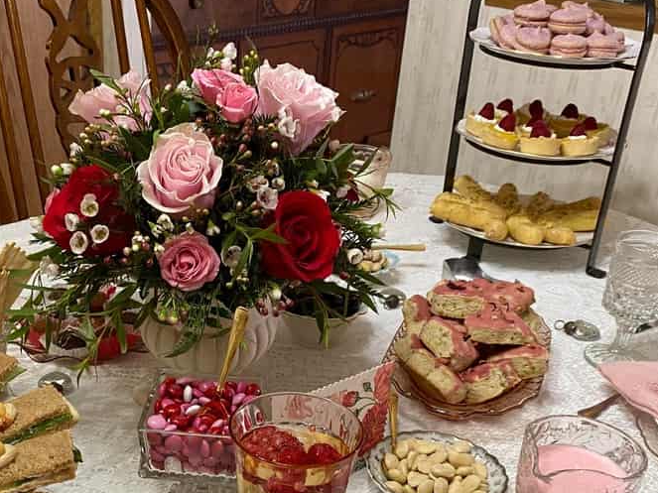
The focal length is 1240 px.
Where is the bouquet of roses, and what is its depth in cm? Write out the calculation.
Position in the image: (202, 208)
Endpoints: (35, 259), (367, 162)
Span in pixels = sqrt((367 - 35)^2 + (259 - 162)^2) = 346 px
Physical span ≈ 30.0 cm
Depth = focal length * physical span / span in pixels = 1240 * 30.0 / 346 = 107.5 cm
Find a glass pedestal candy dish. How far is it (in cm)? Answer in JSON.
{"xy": [194, 455], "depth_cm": 99.0}
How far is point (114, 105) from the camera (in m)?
1.122
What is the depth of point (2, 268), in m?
1.146
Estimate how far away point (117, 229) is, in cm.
109.3
